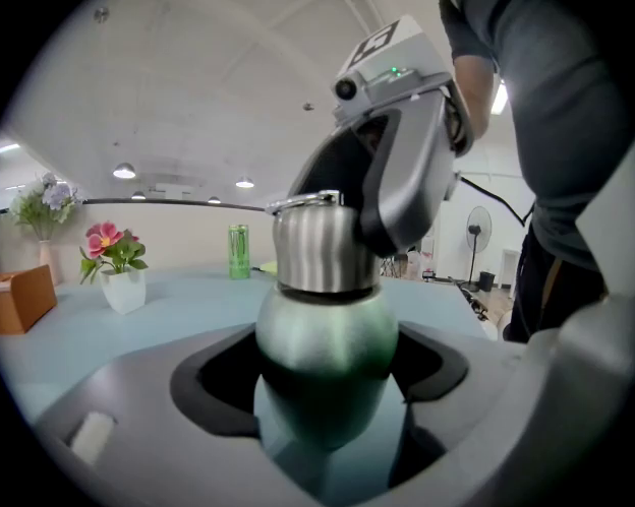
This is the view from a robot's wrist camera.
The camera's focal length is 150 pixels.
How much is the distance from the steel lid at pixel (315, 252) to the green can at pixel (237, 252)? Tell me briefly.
Somewhere around 38.4 centimetres.

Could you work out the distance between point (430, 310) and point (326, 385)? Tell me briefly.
About 25.4 centimetres.

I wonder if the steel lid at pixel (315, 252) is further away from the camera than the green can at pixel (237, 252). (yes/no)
No

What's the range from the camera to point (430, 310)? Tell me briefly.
Depth: 22.4 centimetres.

